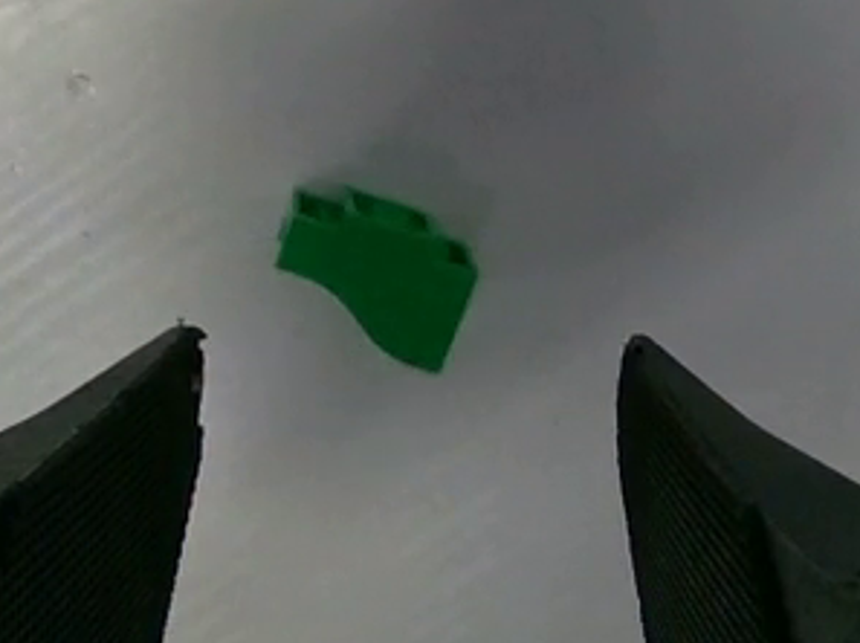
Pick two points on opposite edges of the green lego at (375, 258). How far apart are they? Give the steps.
True size: about 3.4 cm
Edges: (294, 195), (458, 323)
Size in pixels = sqrt((458 - 294)^2 + (323 - 195)^2) = 208 px
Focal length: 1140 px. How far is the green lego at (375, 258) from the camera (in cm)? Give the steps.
Depth = focal length * true size / size in pixels = 1140 * 3.4 / 208 = 18.6 cm
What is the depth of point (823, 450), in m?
0.217
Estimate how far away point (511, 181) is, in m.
0.194
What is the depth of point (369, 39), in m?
0.184
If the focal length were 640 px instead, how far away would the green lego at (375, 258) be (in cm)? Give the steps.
Depth = focal length * true size / size in pixels = 640 * 3.4 / 208 = 10.5 cm
